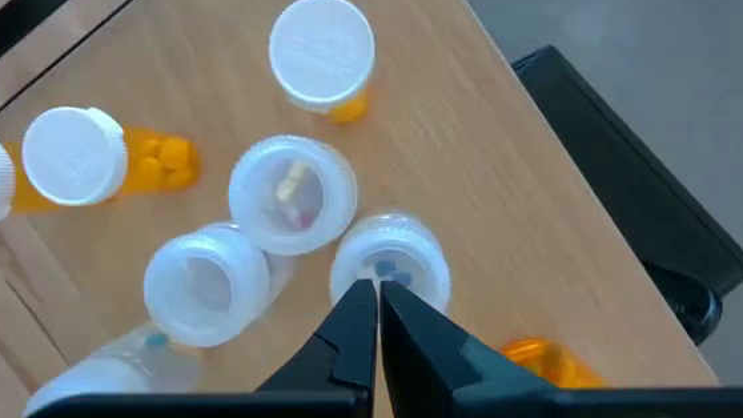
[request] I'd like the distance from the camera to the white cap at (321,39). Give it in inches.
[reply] 4.4 in, roughly.
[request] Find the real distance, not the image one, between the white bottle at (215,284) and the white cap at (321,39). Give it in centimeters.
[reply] Just about 7.3 cm.
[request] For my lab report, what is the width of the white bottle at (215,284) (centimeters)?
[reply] Maybe 3.3 cm.
